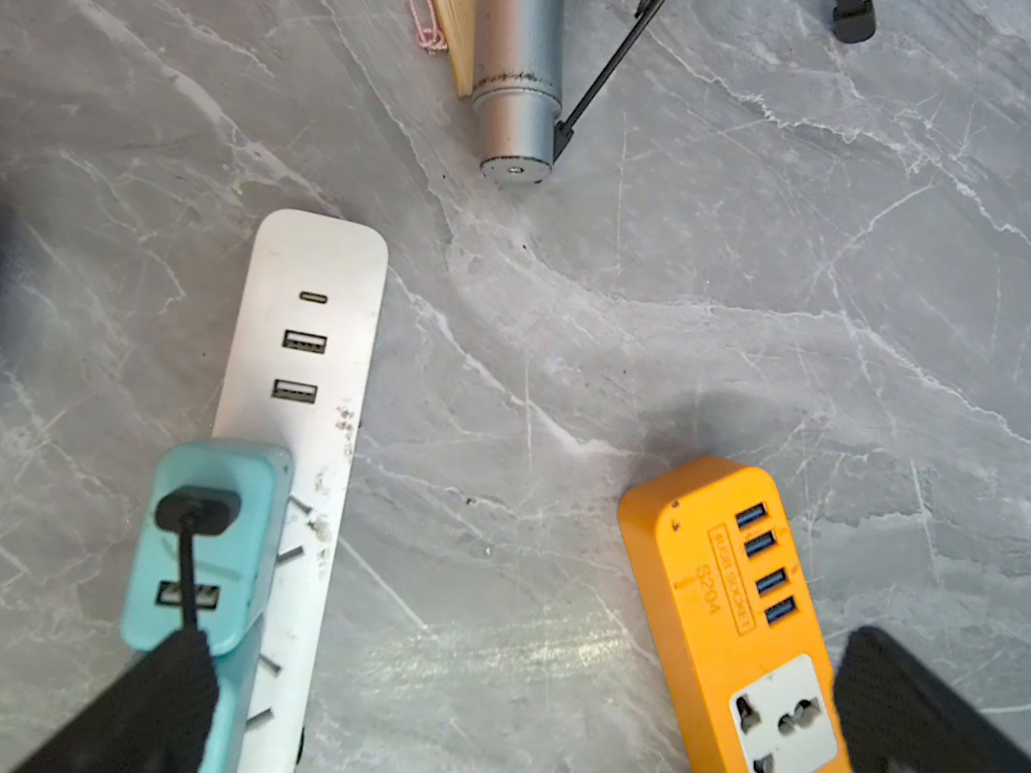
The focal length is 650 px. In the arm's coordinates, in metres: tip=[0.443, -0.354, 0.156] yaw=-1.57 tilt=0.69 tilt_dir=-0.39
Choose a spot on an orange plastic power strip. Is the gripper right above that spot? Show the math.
Orange plastic power strip: pixel (717, 569)
Going straight down, the gripper lands at: (412, 519)
Error right in the picture: about 0.097 m
Error up in the picture: about -0.015 m
Picture right, in the arm's axes = (cos(yaw), sin(yaw)) = (cos(-1.57), sin(-1.57)) = (0.001, -1.000)
Picture up, in the arm's axes = (-sin(yaw), cos(yaw)) = (1.000, 0.001)
Move = error right * picture right + error up * picture up = 0.097 * (0.001, -1.000) + (-0.015) * (1.000, 0.001) = (-0.015, -0.097) m
Target = tip + move = (0.443, -0.354) + (-0.015, -0.097) = (0.428, -0.451) m
Length of the move = sqrt((-0.015)^2 + (-0.097)^2) = 0.098 m
Lined up (within 0.02 m)? 0.098 >= 0.02, so no
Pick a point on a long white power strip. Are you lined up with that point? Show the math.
Long white power strip: pixel (295, 379)
Going straight down, the gripper lands at: (412, 519)
Error right in the picture: about -0.039 m
Error up in the picture: about 0.043 m
Picture right, in the arm's axes = (cos(yaw), sin(yaw)) = (cos(-1.57), sin(-1.57)) = (0.001, -1.000)
Picture up, in the arm's axes = (-sin(yaw), cos(yaw)) = (1.000, 0.001)
Move = error right * picture right + error up * picture up = -0.039 * (0.001, -1.000) + 0.043 * (1.000, 0.001) = (0.043, 0.039) m
Target = tip + move = (0.443, -0.354) + (0.043, 0.039) = (0.486, -0.315) m
Length of the move = sqrt(0.043^2 + 0.039^2) = 0.058 m
Lined up (within 0.02 m)? 0.058 >= 0.02, so no
